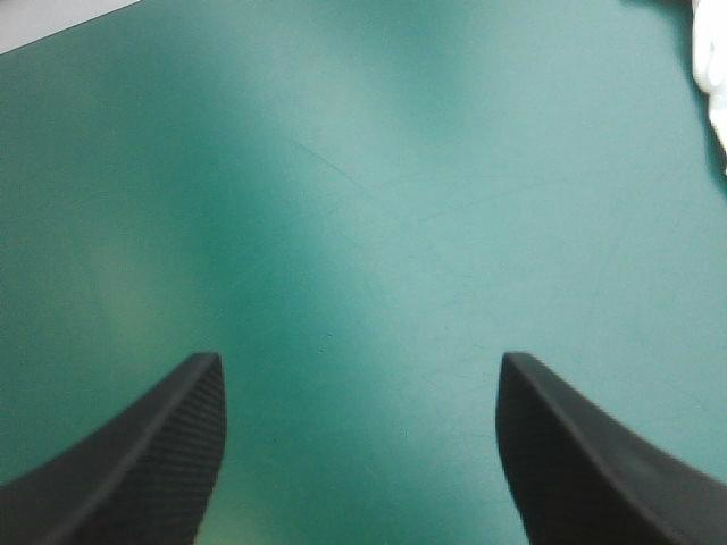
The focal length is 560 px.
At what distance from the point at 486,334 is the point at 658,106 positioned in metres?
0.243

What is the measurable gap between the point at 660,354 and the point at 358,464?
223 mm

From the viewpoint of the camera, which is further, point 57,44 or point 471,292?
point 57,44

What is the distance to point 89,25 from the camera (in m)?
0.618

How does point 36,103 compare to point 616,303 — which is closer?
point 616,303

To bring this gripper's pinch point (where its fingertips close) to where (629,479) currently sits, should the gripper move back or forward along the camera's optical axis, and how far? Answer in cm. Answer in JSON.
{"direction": "back", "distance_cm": 4.7}

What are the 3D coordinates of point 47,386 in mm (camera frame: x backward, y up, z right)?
(-454, -114, -249)

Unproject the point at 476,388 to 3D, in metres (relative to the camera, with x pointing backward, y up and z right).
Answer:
(-0.401, -0.103, 0.084)

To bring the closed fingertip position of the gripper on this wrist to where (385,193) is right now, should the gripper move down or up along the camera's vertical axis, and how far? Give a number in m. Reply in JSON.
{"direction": "up", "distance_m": 0.075}

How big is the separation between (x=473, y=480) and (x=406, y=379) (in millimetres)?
80

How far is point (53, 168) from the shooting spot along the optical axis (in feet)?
1.784

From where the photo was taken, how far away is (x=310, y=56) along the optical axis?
1.807 feet

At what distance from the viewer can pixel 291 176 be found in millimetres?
498

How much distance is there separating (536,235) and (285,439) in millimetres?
245

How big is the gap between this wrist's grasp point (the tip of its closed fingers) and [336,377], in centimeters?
30.8

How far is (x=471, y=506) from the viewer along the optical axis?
1.222ft

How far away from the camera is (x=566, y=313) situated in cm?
41.3

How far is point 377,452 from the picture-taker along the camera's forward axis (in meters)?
0.395

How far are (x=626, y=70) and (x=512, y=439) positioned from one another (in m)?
0.468

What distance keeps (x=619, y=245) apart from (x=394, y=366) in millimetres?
193

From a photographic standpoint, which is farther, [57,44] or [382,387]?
[57,44]

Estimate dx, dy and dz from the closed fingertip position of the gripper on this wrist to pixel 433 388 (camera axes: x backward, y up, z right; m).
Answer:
(-0.286, -0.073, 0.052)

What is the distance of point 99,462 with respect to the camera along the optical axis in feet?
0.249

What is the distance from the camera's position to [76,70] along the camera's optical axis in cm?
59.3

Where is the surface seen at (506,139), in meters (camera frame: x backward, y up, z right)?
(-0.480, 0.090, 0.125)
